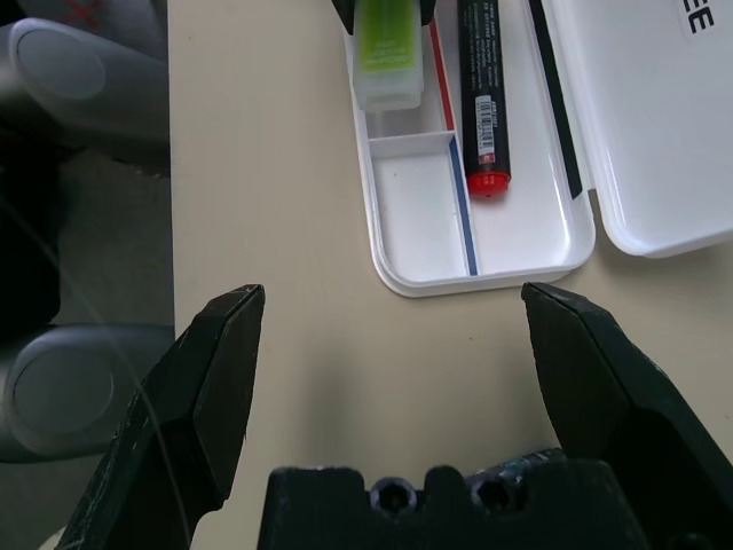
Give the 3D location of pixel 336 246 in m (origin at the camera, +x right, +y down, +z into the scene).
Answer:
(-0.010, -0.011, 0.188)

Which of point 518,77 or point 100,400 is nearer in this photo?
point 518,77

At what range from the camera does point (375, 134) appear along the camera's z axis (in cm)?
19.6

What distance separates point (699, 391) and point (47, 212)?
1.346 ft

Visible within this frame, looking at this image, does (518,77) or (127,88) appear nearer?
(518,77)

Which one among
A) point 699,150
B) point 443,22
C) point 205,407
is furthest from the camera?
point 443,22

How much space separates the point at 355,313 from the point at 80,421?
22.8 cm

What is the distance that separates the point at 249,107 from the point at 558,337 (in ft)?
0.531

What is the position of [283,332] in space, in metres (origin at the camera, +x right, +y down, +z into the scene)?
(-0.030, 0.023, 0.180)

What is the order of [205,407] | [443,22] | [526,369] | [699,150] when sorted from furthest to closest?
[443,22] > [526,369] > [699,150] > [205,407]

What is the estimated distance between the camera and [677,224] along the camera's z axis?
153 millimetres

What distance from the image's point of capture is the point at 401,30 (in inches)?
6.25

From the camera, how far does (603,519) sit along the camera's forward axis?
0.056 m

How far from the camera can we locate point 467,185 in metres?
0.186

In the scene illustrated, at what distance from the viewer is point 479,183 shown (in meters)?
0.183

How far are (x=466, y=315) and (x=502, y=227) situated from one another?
0.129 ft

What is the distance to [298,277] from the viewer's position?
18.5cm

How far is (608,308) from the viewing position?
18.4cm

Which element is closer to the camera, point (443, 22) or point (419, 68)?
point (419, 68)

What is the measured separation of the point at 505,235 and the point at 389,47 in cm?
8.5

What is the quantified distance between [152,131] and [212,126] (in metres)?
0.224

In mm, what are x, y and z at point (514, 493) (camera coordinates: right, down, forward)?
(21, 30, 61)

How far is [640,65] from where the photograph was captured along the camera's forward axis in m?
0.169
